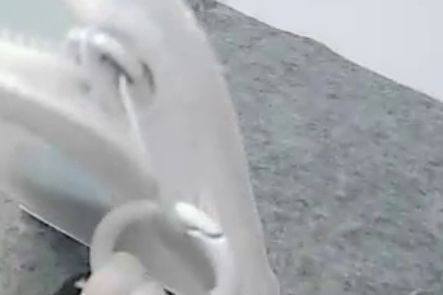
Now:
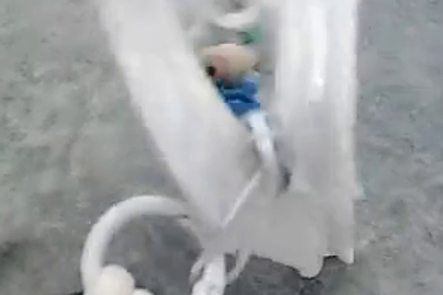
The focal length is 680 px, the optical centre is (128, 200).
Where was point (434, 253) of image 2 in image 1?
out of view
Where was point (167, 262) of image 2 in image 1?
out of view
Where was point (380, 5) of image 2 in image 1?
[236, 88]
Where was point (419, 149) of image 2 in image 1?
[313, 204]
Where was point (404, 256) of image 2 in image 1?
out of view
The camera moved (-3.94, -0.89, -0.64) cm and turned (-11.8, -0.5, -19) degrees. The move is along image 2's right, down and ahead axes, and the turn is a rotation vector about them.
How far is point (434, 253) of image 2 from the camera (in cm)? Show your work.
Same point in image 1: out of view, so can't triangulate
Depth by eye: about 27.2 cm
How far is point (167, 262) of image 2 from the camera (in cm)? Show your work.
Same point in image 1: out of view, so can't triangulate
Depth by eye: about 23.6 cm
